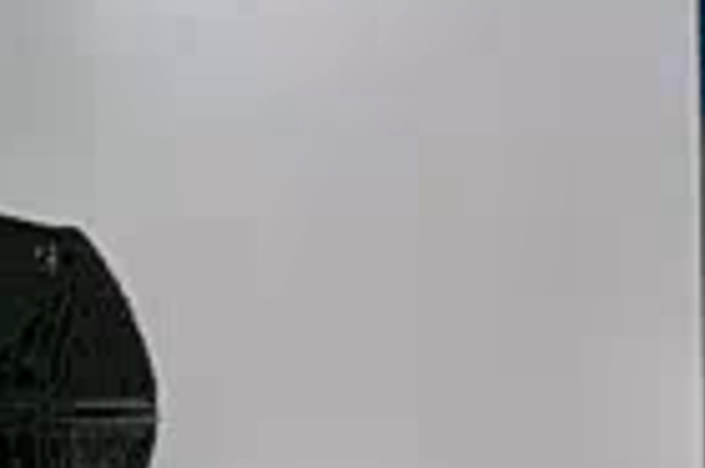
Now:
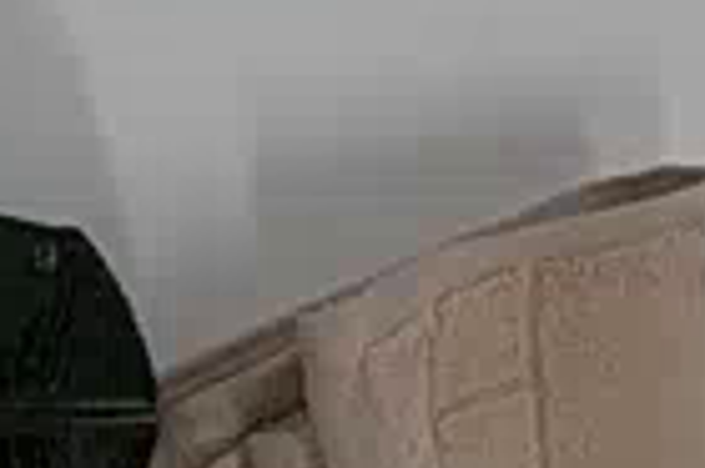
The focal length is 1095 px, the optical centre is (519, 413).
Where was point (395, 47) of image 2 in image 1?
out of view
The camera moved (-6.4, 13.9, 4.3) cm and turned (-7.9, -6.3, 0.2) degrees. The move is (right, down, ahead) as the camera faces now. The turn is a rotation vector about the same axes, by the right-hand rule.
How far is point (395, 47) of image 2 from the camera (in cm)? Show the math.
In image 1: out of view, so can't triangulate
Depth ≈ 26.2 cm
